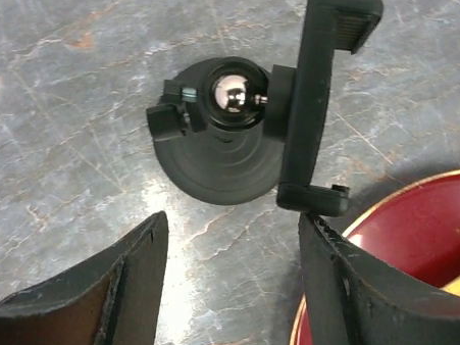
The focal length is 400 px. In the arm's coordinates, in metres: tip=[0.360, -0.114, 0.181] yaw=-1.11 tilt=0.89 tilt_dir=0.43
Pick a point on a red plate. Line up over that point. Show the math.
Red plate: at (451, 219)
Going straight down, the gripper lands at: (229, 196)
Error right in the image ≈ 0.180 m
Error up in the image ≈ -0.021 m
Image right, in the arm's axes = (cos(yaw), sin(yaw)) = (cos(-1.11), sin(-1.11)) = (0.445, -0.896)
Image up, in the arm's axes = (-sin(yaw), cos(yaw)) = (0.896, 0.445)
Move = error right · image right + error up · image up = 0.180 · (0.445, -0.896) + (-0.021) · (0.896, 0.445) = (0.061, -0.171) m
New position = tip + move = (0.360, -0.114) + (0.061, -0.171) = (0.421, -0.285) m
Distance to move = √(0.061² + (-0.171)²) = 0.182 m
Lined up already (within 0.02 m)? 0.182 ≥ 0.02, so no
